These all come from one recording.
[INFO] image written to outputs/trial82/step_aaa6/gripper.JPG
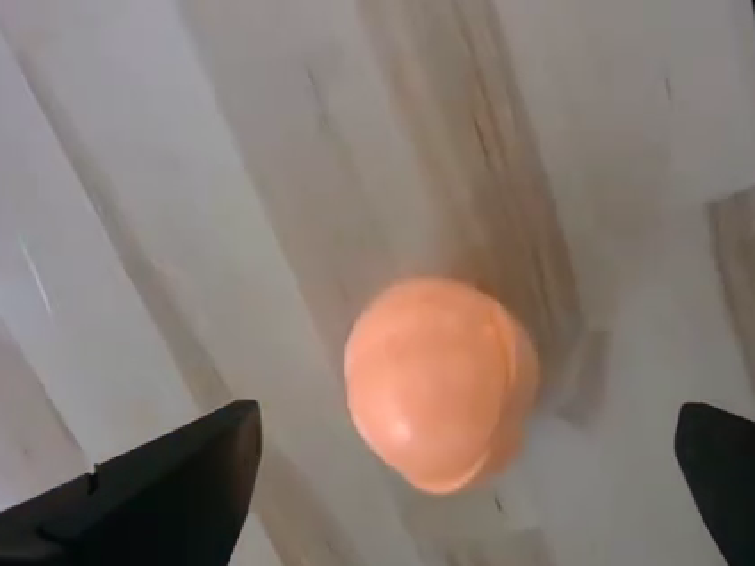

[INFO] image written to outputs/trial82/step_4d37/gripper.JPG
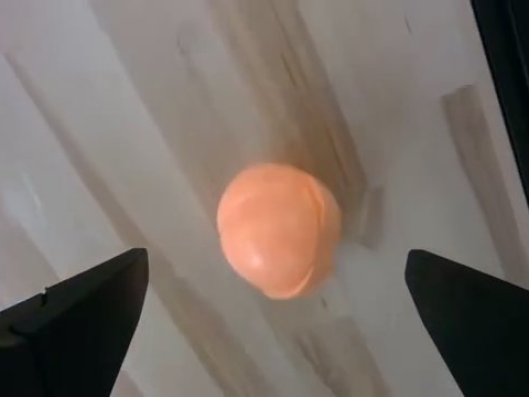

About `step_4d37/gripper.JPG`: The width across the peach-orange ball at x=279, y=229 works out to 54 mm.
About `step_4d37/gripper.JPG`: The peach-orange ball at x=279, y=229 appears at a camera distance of 144 mm.
